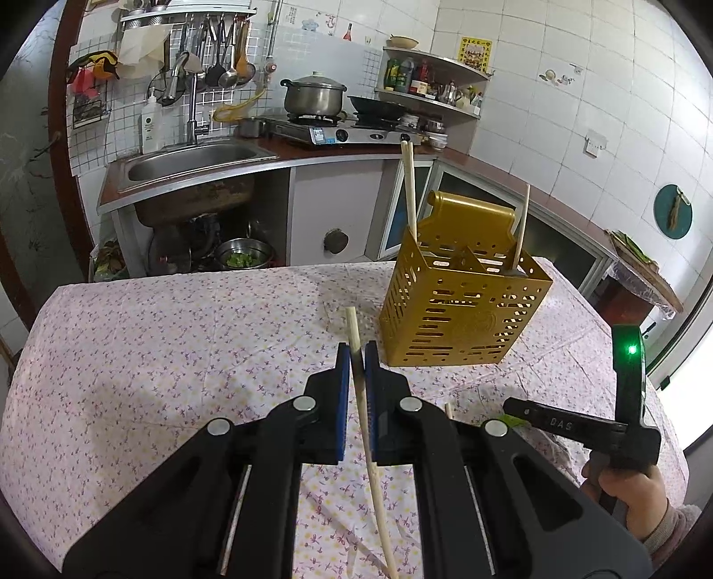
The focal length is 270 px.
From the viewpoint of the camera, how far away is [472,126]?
5.296 feet

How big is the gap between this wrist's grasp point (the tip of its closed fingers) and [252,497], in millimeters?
93

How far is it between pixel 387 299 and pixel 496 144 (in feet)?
6.035

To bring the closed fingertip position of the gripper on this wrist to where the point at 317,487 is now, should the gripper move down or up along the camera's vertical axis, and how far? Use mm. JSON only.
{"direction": "down", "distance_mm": 126}

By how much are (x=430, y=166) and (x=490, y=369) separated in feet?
4.379

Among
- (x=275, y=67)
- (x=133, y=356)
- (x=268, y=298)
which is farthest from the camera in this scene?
(x=275, y=67)

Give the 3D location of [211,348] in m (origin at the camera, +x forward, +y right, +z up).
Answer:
(0.254, -0.152, -0.067)

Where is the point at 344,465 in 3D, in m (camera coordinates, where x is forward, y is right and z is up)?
(0.192, -0.009, -0.150)

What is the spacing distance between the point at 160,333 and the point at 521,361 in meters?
0.448

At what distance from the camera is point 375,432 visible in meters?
0.068

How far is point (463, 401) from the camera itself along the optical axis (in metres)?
0.258

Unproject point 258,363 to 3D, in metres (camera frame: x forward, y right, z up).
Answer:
(0.253, -0.097, -0.079)

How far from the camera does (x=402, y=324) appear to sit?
253mm

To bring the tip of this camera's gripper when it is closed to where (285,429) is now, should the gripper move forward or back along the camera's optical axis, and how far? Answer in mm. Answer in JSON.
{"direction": "back", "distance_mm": 66}

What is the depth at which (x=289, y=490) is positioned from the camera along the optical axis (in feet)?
0.145

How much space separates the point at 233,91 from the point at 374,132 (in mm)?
692

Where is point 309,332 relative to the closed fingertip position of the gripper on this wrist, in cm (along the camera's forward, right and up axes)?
(17.0, -5.1, -1.8)

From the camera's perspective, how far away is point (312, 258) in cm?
124.7

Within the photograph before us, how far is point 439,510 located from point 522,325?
0.284 m

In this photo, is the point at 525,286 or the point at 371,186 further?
the point at 371,186

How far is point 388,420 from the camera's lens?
2.84 inches

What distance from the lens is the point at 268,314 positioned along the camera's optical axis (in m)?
0.309

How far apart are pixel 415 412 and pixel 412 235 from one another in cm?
20.0

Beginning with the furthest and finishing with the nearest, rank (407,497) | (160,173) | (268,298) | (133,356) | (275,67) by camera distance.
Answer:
(275,67) → (160,173) → (268,298) → (133,356) → (407,497)

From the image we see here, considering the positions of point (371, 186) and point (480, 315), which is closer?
point (480, 315)

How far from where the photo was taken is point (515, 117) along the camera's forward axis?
4.472ft

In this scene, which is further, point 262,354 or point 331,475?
point 262,354
